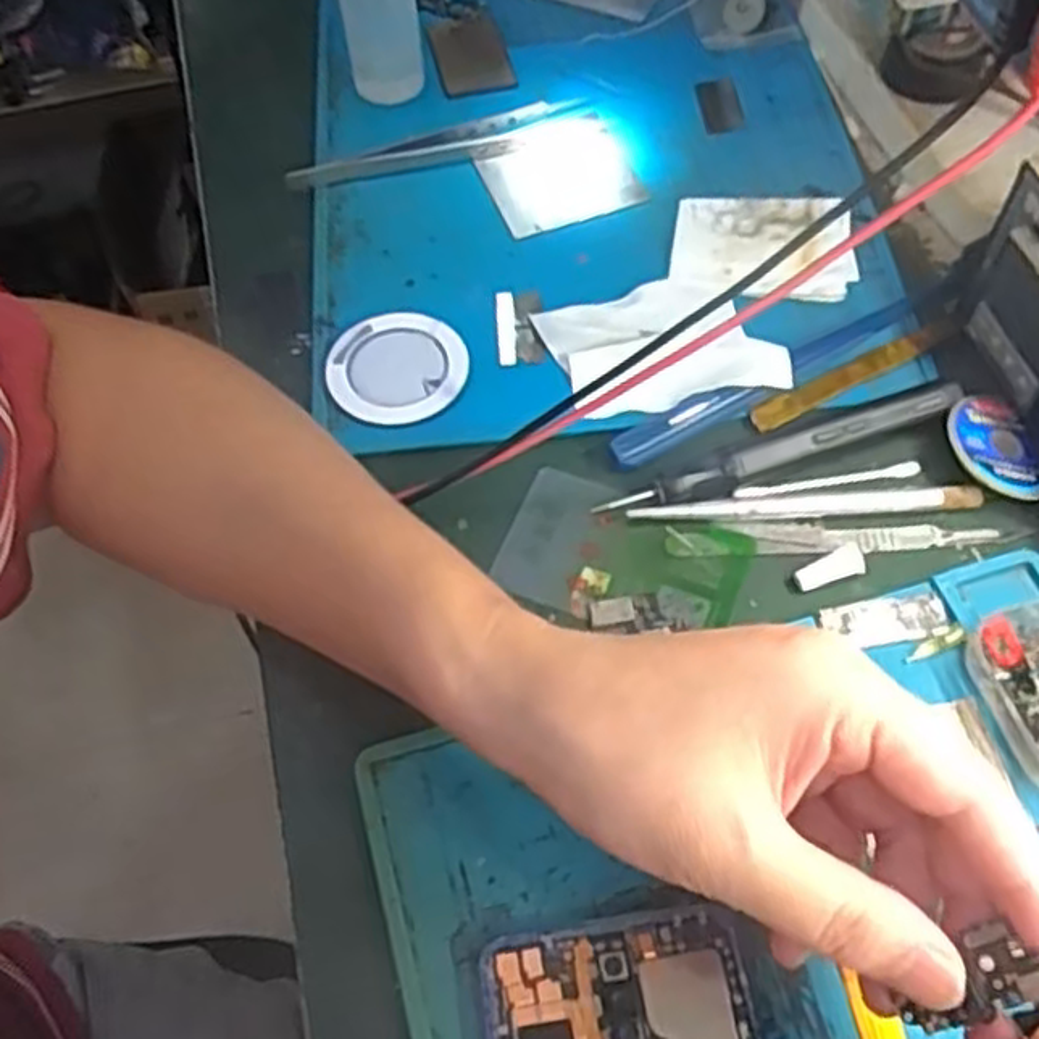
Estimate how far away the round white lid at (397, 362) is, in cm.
41.3
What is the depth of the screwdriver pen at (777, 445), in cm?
37.4
